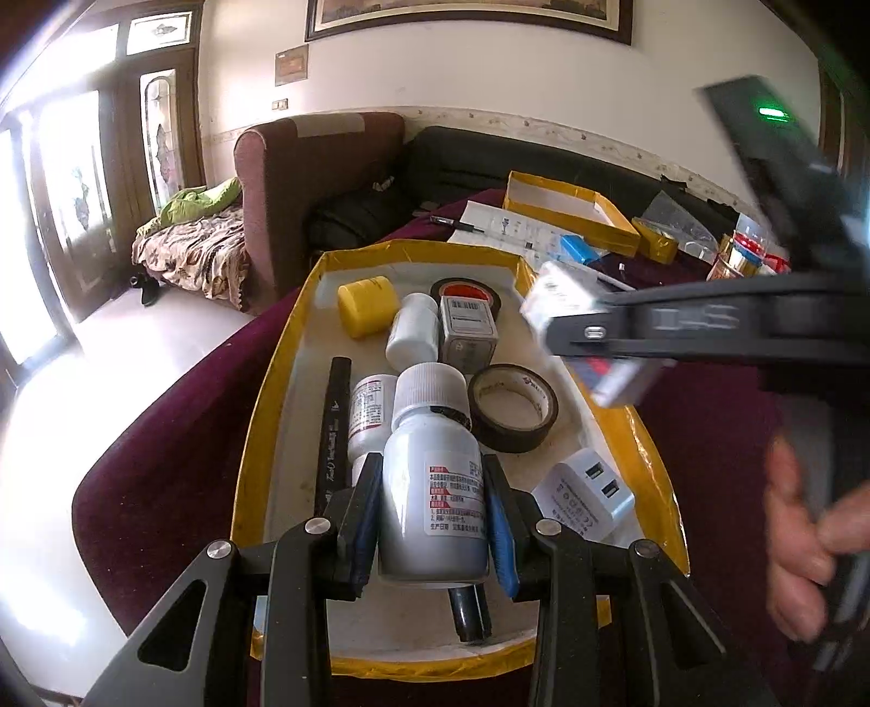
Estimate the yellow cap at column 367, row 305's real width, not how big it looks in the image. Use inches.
About 1.8 inches.
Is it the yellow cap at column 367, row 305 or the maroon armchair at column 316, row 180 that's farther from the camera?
The maroon armchair.
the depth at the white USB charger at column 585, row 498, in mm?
About 118 millimeters.
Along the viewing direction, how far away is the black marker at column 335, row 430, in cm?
About 16.2 centimeters.
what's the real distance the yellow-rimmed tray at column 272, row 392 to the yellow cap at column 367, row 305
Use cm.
About 9.2 centimeters.
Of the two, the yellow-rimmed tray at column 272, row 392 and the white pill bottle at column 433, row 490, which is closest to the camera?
The white pill bottle.
